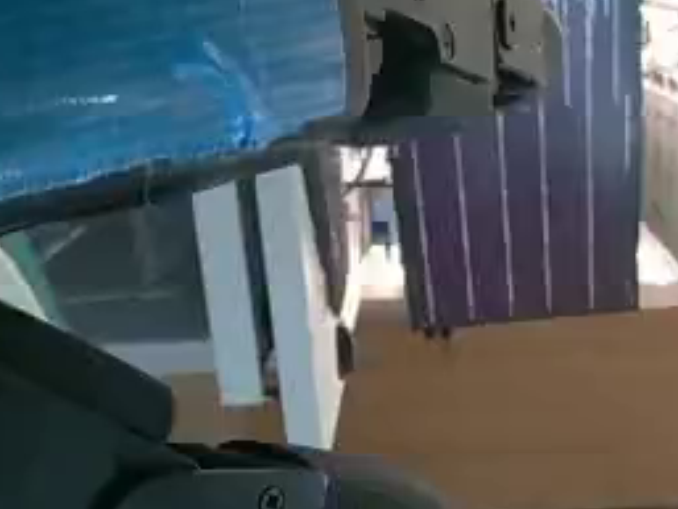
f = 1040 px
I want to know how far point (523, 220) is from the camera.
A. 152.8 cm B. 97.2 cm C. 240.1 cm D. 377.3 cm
A. 152.8 cm
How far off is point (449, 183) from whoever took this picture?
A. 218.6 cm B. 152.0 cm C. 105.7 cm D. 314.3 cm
B. 152.0 cm
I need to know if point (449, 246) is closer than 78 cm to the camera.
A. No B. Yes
A. No
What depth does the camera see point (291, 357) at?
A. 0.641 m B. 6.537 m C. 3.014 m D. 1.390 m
D. 1.390 m
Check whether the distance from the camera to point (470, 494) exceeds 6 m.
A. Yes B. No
B. No
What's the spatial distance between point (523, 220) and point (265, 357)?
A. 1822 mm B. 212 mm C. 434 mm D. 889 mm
C. 434 mm
